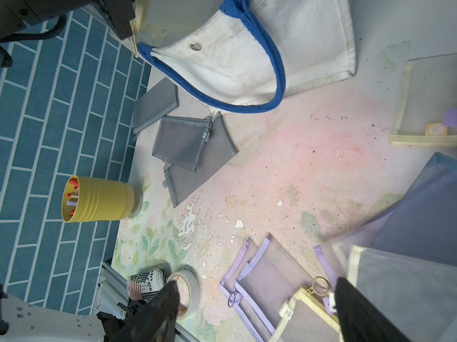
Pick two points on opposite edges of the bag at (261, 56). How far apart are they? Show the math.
Real span ≈ 31.3 cm
Edge pixels: (142, 56), (355, 56)
Span in pixels = 355 − 142 = 213 px
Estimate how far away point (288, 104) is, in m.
0.38
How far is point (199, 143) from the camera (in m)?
0.49
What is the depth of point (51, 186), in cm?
54.2
